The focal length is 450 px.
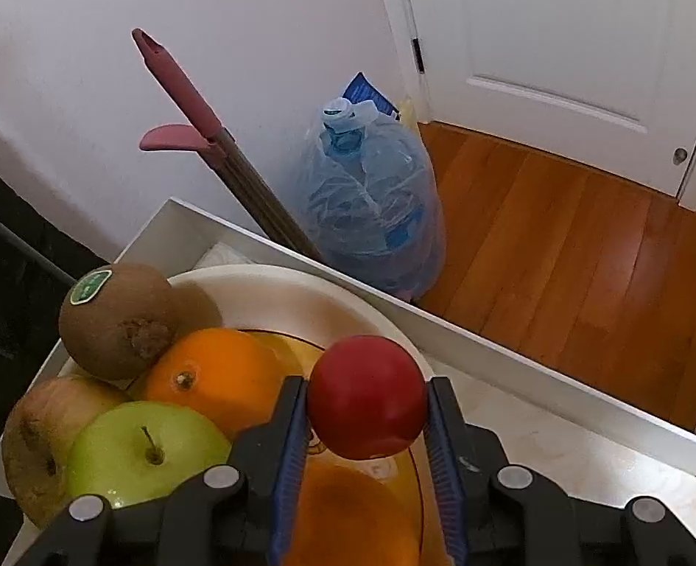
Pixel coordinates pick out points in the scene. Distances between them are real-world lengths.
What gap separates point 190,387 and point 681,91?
3.432 feet

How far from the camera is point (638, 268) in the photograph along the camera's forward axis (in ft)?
2.947

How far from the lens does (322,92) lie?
0.955 meters

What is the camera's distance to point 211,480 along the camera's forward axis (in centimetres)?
7.4

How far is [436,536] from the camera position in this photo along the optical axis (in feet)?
0.412

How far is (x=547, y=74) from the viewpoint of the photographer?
3.010 ft

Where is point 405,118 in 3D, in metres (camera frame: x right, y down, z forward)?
(0.158, -0.459, 1.196)

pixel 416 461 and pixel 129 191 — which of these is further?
pixel 129 191

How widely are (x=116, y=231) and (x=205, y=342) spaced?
63.2 cm

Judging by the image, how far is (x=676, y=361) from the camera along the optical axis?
772mm

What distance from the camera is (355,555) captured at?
105 millimetres

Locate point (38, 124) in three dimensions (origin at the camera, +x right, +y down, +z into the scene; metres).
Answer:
(-0.434, -0.218, 0.495)

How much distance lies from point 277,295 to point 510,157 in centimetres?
113.6

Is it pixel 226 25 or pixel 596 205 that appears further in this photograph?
pixel 596 205

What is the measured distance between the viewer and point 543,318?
91.6 cm

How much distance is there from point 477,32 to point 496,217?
465 mm

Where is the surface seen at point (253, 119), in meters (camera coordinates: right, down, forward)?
(-0.186, -0.318, 0.832)

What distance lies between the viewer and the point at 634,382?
2.578ft

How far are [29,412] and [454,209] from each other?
108.9cm

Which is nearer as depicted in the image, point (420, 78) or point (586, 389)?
point (586, 389)

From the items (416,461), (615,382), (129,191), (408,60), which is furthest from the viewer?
(408,60)

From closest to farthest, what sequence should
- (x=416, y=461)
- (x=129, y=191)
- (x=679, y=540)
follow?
(x=679, y=540)
(x=416, y=461)
(x=129, y=191)

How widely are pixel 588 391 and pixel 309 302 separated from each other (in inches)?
4.18
